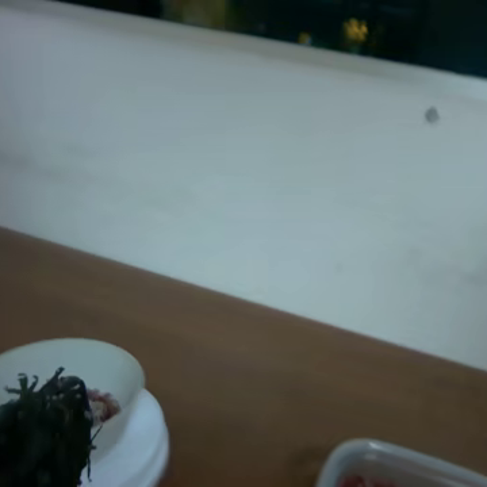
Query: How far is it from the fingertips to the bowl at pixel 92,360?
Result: 0.350 m
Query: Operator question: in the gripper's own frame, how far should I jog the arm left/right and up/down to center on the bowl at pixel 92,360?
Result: 0.189 m to the left / 0.181 m down
